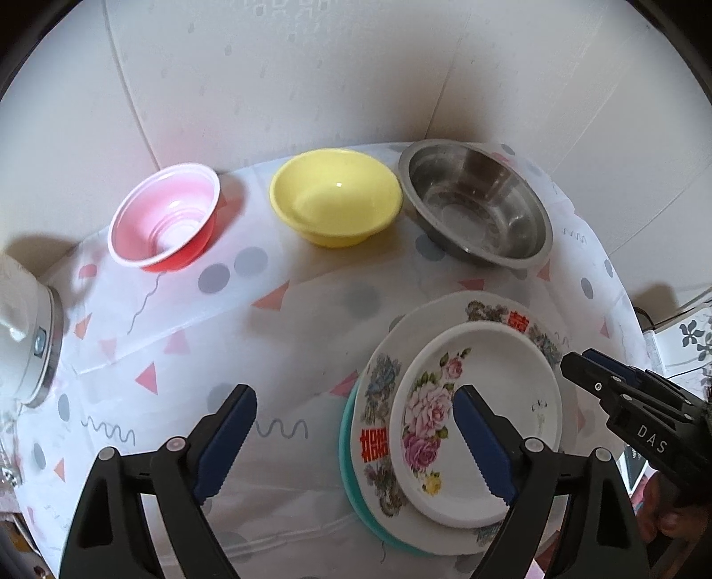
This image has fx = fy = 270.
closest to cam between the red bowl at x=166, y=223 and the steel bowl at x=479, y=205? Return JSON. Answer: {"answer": "red bowl"}
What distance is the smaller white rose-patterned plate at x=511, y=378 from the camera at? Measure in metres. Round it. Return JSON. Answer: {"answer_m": 0.20}
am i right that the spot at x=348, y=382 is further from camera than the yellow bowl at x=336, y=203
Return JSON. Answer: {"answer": false}
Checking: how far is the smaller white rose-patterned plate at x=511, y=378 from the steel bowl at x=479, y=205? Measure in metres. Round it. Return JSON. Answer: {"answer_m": 0.21}
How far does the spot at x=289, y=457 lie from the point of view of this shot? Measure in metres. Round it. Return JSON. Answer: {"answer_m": 0.17}
